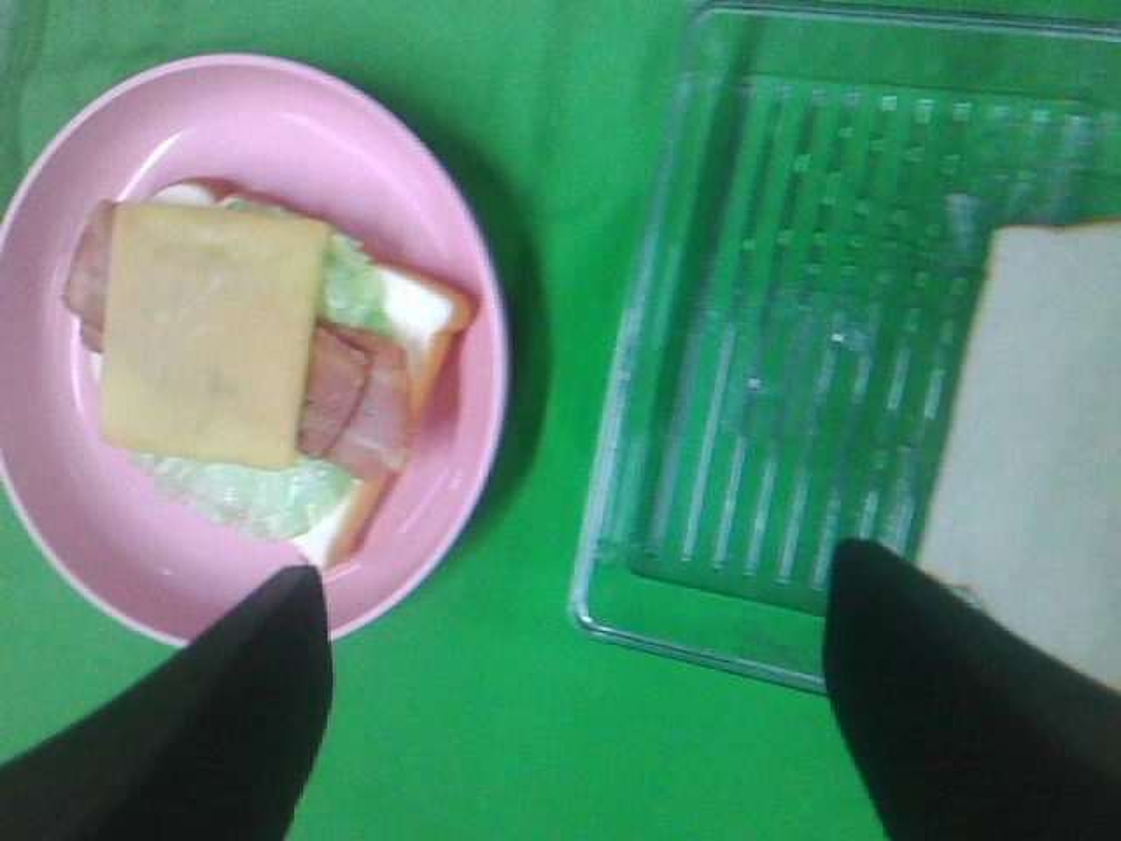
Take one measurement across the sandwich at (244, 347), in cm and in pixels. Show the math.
Real size ≈ 11.5 cm
Edges: (177, 497), (304, 214)
Size in the image = √((304 − 177)² + (497 − 214)²) = 310 px
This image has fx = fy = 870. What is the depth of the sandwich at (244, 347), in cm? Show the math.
Distance = focal length × real size ÷ size in the image = 870 × 11.5 ÷ 310 = 32.3 cm
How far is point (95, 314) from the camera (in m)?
0.316
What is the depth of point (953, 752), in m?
0.085
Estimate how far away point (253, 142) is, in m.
0.323
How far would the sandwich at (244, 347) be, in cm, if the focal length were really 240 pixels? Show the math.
Distance = focal length × real size ÷ size in the image = 240 × 11.5 ÷ 310 = 8.9 cm
